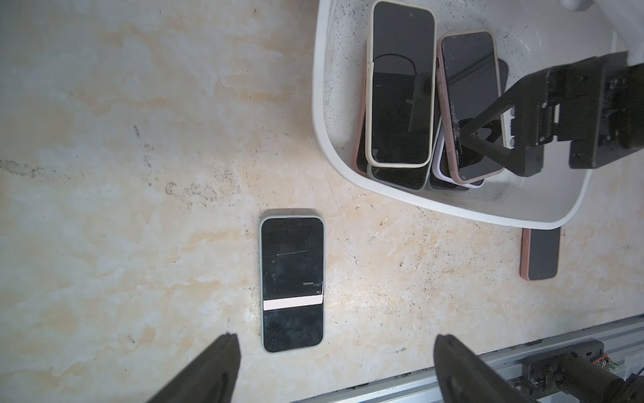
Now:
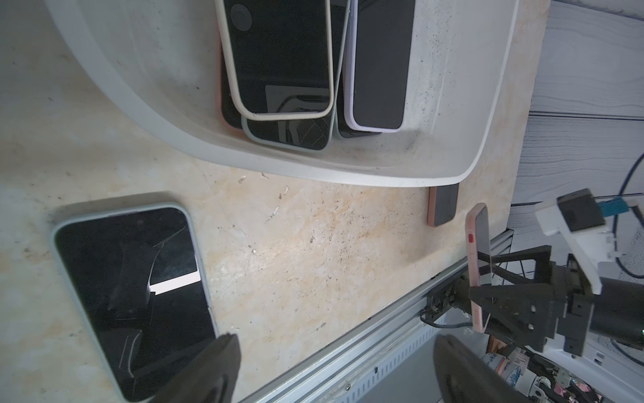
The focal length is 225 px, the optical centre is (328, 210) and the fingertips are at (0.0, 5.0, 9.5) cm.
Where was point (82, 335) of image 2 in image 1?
[254, 290]
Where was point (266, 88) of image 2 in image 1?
[386, 148]
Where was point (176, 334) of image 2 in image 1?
[300, 310]
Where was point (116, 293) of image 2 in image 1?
[278, 266]
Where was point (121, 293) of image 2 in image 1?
[280, 268]
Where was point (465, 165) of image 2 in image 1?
[559, 213]
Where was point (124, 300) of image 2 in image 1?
[280, 273]
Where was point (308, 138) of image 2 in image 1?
[409, 180]
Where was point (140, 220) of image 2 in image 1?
[300, 222]
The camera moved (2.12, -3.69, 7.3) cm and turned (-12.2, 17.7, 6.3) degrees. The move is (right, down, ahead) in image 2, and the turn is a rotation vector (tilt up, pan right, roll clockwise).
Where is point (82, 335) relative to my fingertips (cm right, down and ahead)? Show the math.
Match in image 1: (254, 290)
Lens distortion: small
With the camera's turn undone = (254, 290) rotated by (12.2, -17.7, -6.3) degrees = (181, 259)
Disparity in x = 181 - 82 = 99 px
Pixels from centre = 181 - 328 = -147 px
Depth = (focal length · move right - pixels from centre · move ahead) / disparity = (225 · 2.12 - (-147) · 7.3) / 99 = (477 - (-1073.1)) / 99 = 1550.1 / 99 = 15.7 cm
Right of the camera ≈ -17.2 cm
Down from the camera ≈ 8.1 cm
Offset = (right, down, depth) - fingertips = (-17.2, 8.1, 15.7) - (0.0, 5.0, 9.5) = (-17.2, 3.1, 6.2) cm
Between the fingers? no
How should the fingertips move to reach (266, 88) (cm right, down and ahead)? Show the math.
Match in image 1: (386, 148)
Lens distortion: small
With the camera's turn undone = (386, 148) rotated by (12.2, -17.7, -6.3) degrees = (307, 92)
Disparity in x = 307 - 266 = 41 px
Pixels from centre = 307 - 328 = -21 px
Depth = (focal length · move right - pixels from centre · move ahead) / disparity = (225 · 2.12 - (-21) · 7.3) / 41 = (477 - (-153.3)) / 41 = 630.3 / 41 = 15.4 cm
Right of the camera ≈ -4.2 cm
Down from the camera ≈ -7.9 cm
Offset = (right, down, depth) - fingertips = (-4.2, -7.9, 15.4) - (0.0, 5.0, 9.5) = (-4.2, -12.9, 5.9) cm
Between the fingers? no
